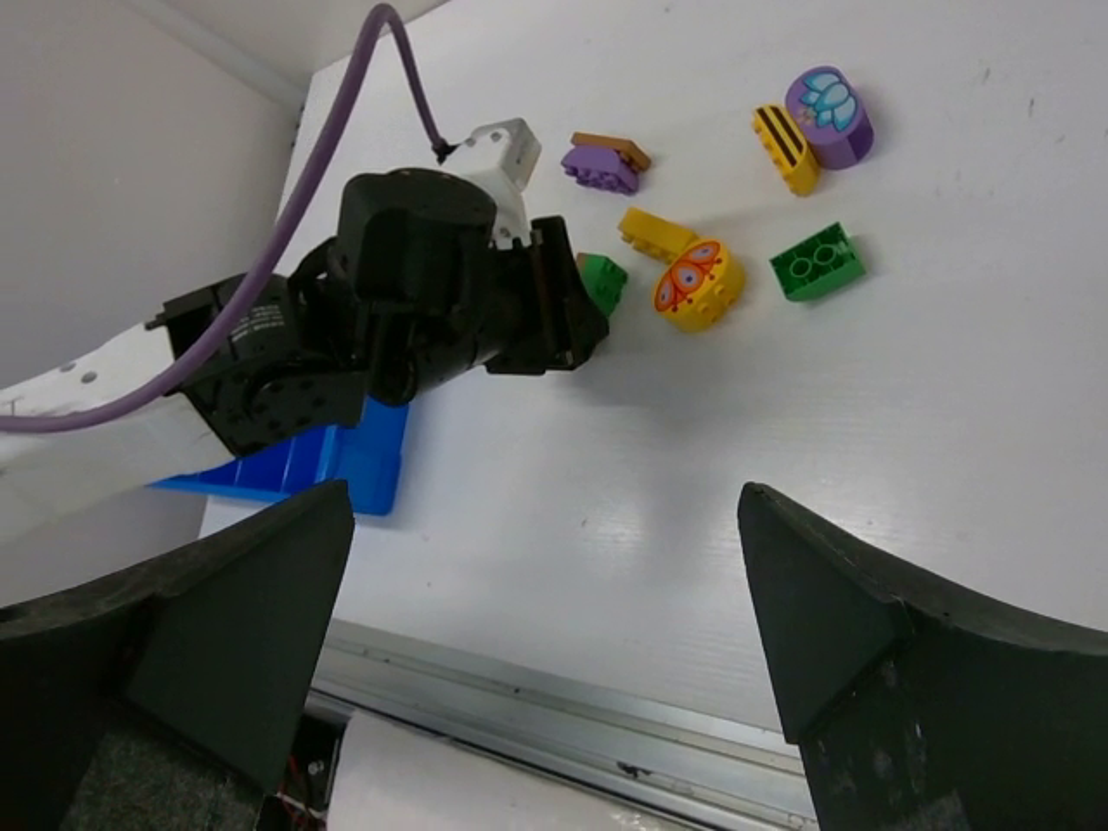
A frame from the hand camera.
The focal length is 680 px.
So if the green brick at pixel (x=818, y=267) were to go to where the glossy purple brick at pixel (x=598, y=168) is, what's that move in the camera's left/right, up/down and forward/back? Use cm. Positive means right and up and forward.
-13.3, +10.0, +10.9
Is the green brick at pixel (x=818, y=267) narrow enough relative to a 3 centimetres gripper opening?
no
